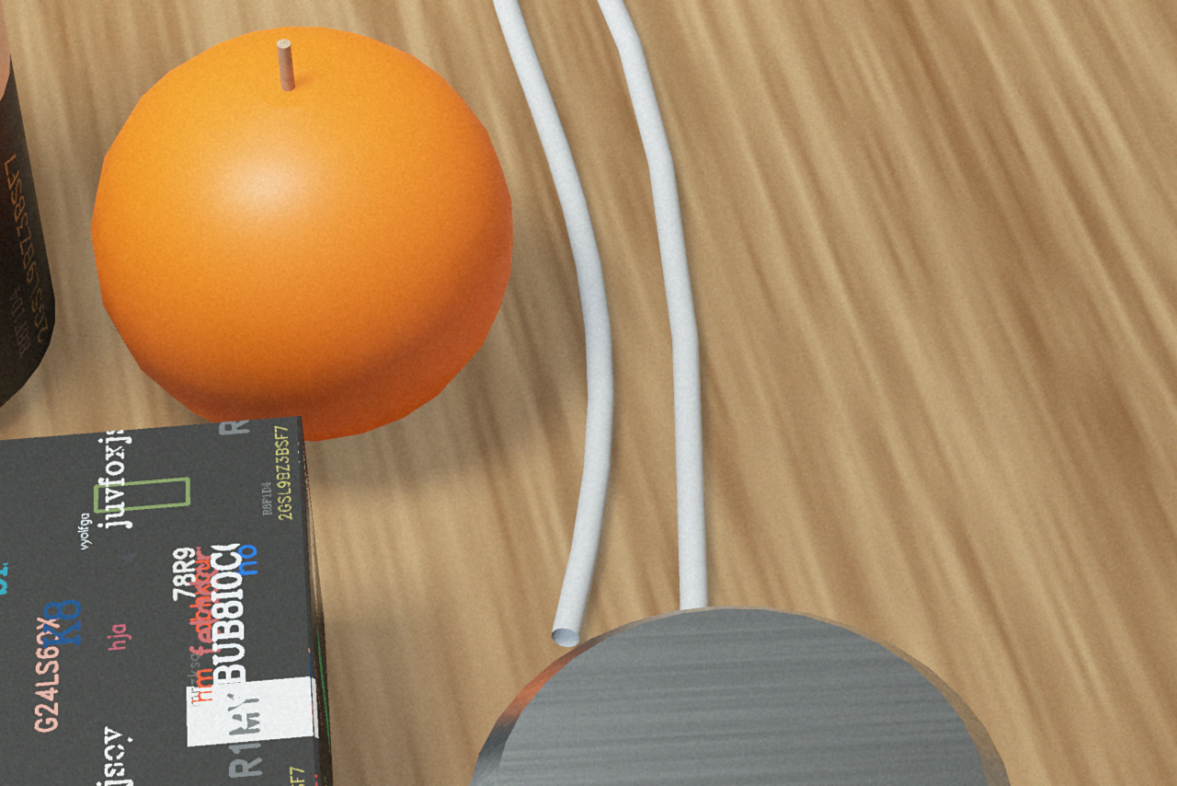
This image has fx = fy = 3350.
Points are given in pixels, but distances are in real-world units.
distance from the point at (x=690, y=687) to the point at (x=220, y=232) is roughly 17 cm
distance from the point at (x=565, y=303) to the point at (x=1175, y=86) is roughly 14 cm
distance from the point at (x=299, y=54) to the point at (x=154, y=127) is roughly 3 cm
The distance between the lens and the point at (x=565, y=303) is 67 cm.
The range offset of the point at (x=299, y=54) beyond the point at (x=690, y=687) is 15 cm.
The point at (x=634, y=426) appears at a camera distance of 65 cm.
From where the picture was taken, the point at (x=220, y=232) is about 59 cm away.
